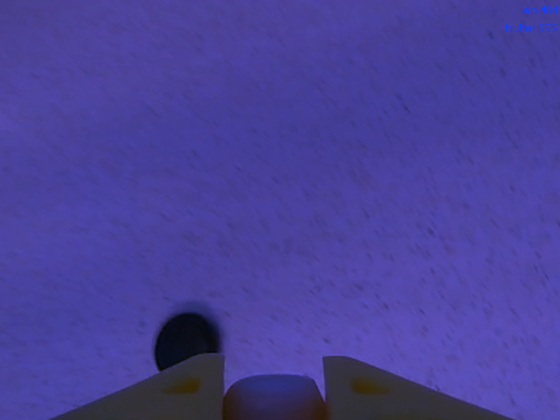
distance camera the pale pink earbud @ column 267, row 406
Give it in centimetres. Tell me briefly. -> Somewhere near 8.8 cm.
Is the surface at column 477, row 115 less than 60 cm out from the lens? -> yes
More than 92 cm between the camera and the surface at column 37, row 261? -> no
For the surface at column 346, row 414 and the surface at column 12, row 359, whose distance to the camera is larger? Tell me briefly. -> That would be the surface at column 12, row 359.
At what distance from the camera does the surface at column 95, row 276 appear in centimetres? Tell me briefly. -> The camera is 46.5 cm from the surface at column 95, row 276.
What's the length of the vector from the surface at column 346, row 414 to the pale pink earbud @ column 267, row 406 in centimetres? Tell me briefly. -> Around 1.8 cm.
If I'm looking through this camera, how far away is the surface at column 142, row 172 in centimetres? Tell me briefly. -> About 48.4 cm.
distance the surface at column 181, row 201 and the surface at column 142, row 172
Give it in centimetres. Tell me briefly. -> My estimate is 5.2 cm.
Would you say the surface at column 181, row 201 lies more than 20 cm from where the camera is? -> yes
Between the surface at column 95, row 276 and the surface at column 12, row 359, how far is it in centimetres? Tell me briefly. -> The distance is about 9.8 cm.
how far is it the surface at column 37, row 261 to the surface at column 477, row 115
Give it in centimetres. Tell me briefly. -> About 37.8 cm, straight-line.
